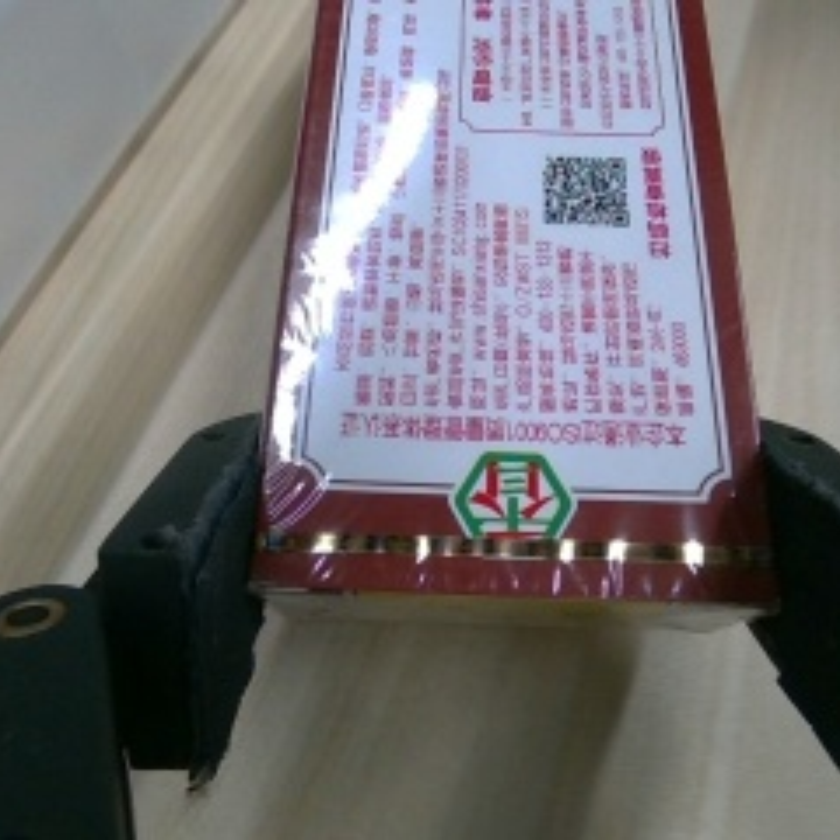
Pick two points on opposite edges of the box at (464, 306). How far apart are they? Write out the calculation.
Actual span ≈ 5.0 cm
Edges: (285, 299), (739, 317)
Apparent span = √((739 − 285)² + (317 − 299)²) = 454 px
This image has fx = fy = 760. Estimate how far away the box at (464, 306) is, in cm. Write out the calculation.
Depth = focal length × actual span / apparent span = 760 × 5.0 / 454 = 8.4 cm
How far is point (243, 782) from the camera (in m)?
0.110
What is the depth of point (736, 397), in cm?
8.0
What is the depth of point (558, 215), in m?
0.087
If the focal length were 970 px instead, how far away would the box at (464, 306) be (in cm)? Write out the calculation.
Depth = focal length × actual span / apparent span = 970 × 5.0 / 454 = 10.7 cm
